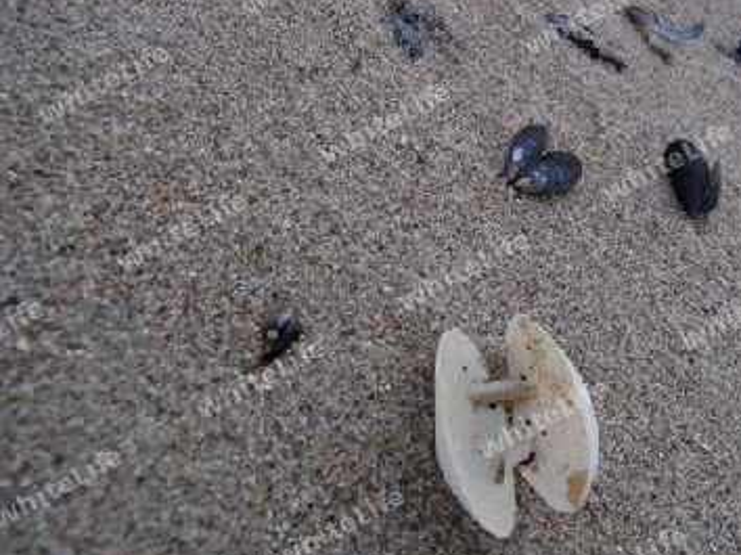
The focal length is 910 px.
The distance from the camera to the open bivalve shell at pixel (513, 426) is 30.7 cm.
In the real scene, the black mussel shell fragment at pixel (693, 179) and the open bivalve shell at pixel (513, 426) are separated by 18.5 cm, point to point.
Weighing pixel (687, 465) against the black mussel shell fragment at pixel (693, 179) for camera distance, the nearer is pixel (687, 465).
